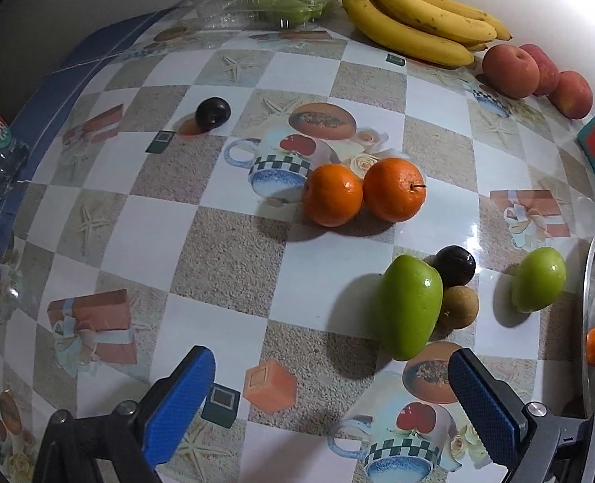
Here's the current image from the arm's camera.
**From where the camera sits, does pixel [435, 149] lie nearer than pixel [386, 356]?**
no

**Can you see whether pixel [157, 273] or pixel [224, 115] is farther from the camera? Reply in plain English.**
Between pixel [157, 273] and pixel [224, 115], the one lying at greater depth is pixel [224, 115].

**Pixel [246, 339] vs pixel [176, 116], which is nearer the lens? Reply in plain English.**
Weighing pixel [246, 339] against pixel [176, 116] for camera distance, the nearer is pixel [246, 339].

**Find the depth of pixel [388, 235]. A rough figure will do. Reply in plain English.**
The camera is separated from pixel [388, 235] by 17 cm.

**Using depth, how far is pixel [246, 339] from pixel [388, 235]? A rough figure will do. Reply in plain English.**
A string stretched from pixel [246, 339] to pixel [388, 235] would measure 11 cm.

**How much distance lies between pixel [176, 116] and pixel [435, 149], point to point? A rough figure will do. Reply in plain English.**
Pixel [176, 116] and pixel [435, 149] are 22 cm apart.

